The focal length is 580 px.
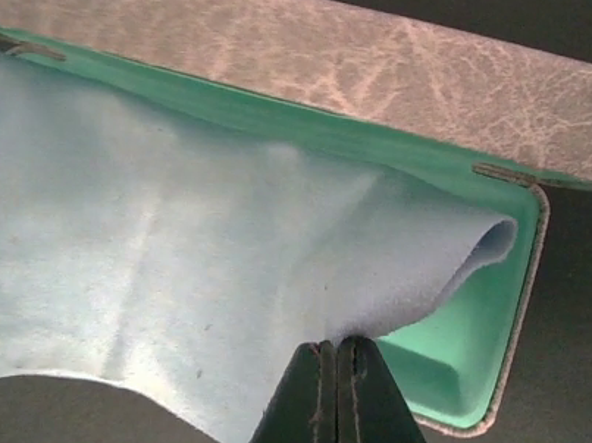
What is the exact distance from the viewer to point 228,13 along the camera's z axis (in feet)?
0.294

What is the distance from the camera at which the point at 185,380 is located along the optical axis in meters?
0.128

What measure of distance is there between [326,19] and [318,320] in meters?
0.053

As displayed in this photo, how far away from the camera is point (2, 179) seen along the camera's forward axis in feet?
0.377

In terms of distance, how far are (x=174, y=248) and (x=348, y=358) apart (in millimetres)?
53

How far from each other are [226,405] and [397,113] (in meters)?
0.074

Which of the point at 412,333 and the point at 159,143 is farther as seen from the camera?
the point at 412,333

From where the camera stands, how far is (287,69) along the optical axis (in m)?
0.089

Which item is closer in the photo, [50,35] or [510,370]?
[50,35]

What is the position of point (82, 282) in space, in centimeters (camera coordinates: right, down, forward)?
(-4.5, 1.3, 12.5)

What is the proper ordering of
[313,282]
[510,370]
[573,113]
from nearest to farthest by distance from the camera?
[573,113], [313,282], [510,370]

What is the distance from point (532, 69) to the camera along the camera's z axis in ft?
0.268

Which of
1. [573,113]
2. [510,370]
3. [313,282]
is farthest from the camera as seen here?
[510,370]

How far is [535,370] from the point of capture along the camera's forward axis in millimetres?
156

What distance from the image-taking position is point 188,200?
4.79 inches

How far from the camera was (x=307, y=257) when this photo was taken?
0.114 meters

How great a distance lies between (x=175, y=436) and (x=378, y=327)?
0.328 ft

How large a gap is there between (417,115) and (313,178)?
3.2 centimetres

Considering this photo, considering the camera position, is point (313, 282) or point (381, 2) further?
point (381, 2)

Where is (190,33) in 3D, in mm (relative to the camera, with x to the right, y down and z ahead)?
(-17, -30, 91)

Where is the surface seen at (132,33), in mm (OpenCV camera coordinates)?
(-27, -31, 93)

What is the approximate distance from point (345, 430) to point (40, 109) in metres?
0.088

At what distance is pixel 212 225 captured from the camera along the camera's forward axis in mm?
121
